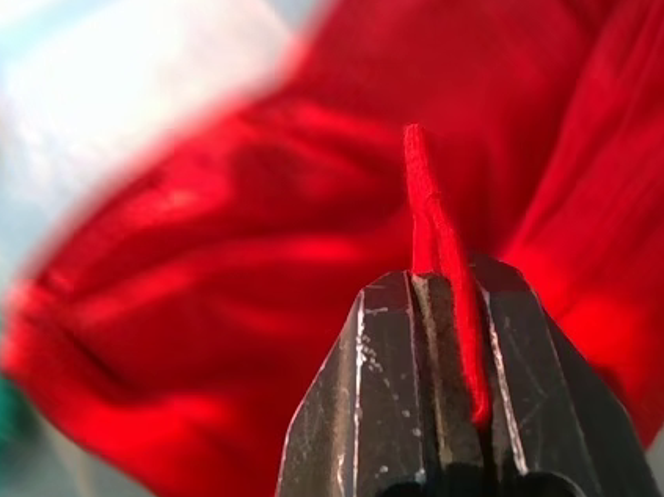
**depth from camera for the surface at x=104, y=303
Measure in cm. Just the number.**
15.7

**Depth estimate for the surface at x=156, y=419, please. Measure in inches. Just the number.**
5.5

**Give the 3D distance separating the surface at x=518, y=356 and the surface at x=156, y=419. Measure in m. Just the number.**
0.100

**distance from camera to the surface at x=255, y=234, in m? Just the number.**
0.156

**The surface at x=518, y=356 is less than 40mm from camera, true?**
nope

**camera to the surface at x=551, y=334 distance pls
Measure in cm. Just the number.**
6.7

